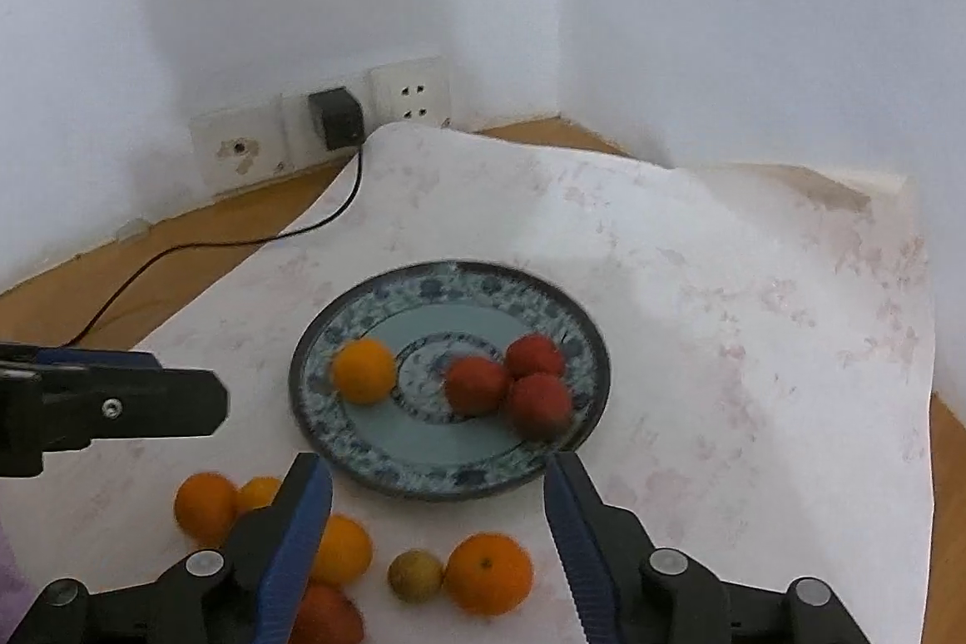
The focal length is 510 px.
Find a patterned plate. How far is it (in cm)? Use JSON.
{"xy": [439, 478], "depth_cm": 23.7}
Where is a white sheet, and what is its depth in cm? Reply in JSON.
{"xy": [731, 355], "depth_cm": 28.9}
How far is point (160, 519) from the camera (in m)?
0.231
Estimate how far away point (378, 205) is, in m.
0.432
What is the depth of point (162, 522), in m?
0.230
